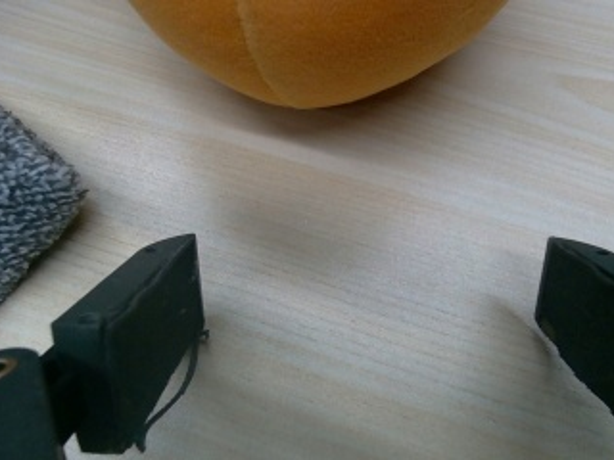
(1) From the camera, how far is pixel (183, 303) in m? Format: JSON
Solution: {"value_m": 0.080}
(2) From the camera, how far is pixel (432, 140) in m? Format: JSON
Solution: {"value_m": 0.130}
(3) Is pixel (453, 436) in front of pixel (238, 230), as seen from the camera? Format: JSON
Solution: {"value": true}
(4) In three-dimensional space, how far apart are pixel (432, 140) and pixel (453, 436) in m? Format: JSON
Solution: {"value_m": 0.084}
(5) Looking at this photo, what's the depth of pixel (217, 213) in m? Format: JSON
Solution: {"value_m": 0.119}
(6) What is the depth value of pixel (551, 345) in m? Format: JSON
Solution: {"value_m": 0.099}
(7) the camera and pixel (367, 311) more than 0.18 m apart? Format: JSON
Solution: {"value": false}
